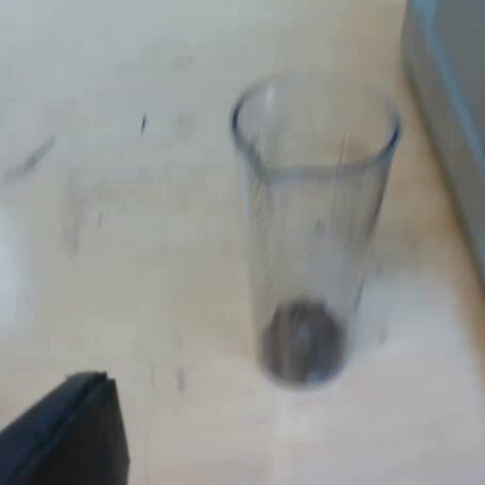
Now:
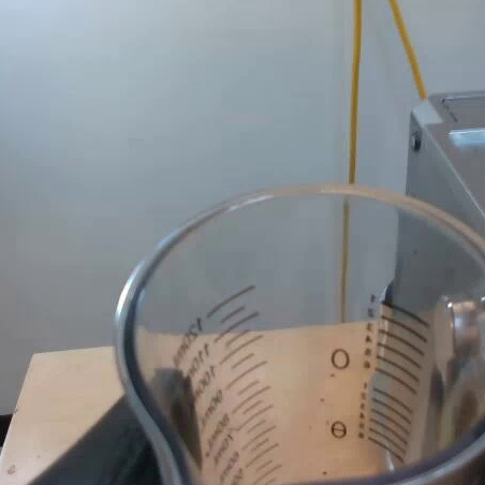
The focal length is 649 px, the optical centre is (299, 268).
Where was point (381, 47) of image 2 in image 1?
out of view
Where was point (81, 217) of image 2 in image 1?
out of view
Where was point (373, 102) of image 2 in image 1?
out of view
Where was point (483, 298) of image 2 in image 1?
moved
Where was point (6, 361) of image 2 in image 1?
out of view
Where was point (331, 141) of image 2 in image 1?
out of view
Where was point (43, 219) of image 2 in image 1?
out of view
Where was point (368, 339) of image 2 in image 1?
moved
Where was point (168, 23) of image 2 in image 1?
out of view
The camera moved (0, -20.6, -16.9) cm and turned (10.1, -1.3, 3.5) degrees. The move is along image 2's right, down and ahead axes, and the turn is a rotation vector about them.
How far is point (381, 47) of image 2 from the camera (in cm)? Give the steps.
Same point in image 1: out of view, so can't triangulate
Depth by eye ≈ 105.1 cm
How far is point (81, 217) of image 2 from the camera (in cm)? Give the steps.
Same point in image 1: out of view, so can't triangulate
Depth by eye ≈ 121.8 cm
